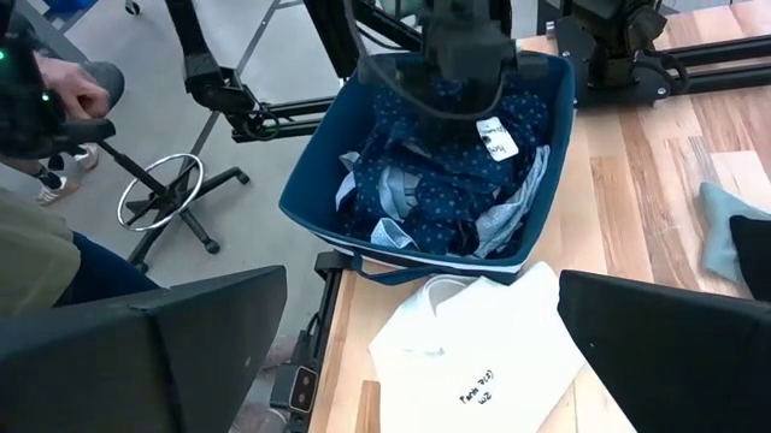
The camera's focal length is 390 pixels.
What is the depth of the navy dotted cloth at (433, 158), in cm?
46.1
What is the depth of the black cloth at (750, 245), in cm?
40.1
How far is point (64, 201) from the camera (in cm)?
230.4
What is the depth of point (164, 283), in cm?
180.0
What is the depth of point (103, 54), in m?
3.472
